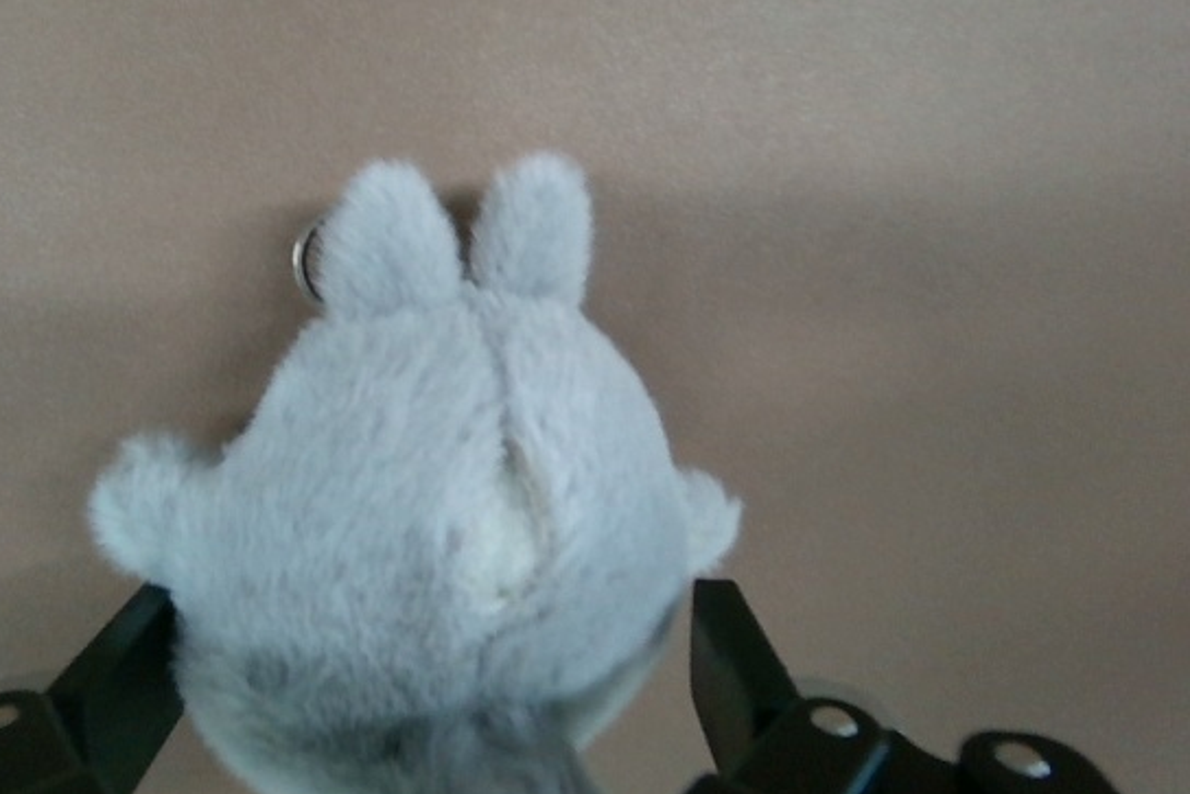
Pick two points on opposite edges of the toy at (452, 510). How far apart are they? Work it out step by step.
Physical span ≈ 8.8 cm
Endpoints: (175, 645), (657, 412)
Span in the image = √((657 - 175)² + (645 - 412)²) = 535 px
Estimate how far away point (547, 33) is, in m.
0.175
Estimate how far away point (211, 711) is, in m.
0.131
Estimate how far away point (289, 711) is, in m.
0.125
